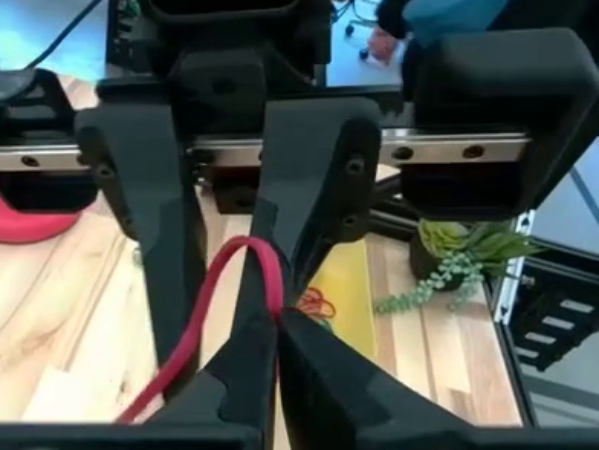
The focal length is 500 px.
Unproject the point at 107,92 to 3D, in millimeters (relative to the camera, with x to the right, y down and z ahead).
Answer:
(-59, -41, 148)

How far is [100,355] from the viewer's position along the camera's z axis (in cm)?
45.7

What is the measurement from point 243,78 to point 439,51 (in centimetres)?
5.5

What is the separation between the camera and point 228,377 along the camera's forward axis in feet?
0.234

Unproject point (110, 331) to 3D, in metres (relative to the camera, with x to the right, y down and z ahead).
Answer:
(-0.192, 0.108, 0.481)

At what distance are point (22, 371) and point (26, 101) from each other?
0.363 meters

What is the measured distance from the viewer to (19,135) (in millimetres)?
161

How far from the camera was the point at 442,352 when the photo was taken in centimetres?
60.6

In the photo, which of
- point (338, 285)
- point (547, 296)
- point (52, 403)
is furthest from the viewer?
point (547, 296)

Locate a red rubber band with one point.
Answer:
[272, 277]

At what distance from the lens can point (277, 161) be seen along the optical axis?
13.7cm

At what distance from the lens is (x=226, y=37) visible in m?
0.151

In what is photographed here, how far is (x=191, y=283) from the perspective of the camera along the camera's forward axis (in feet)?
0.424

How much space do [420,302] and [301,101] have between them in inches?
21.83

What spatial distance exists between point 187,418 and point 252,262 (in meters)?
0.067

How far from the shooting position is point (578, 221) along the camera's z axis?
2773 mm

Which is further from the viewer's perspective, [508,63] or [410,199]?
[410,199]

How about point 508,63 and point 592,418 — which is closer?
point 508,63
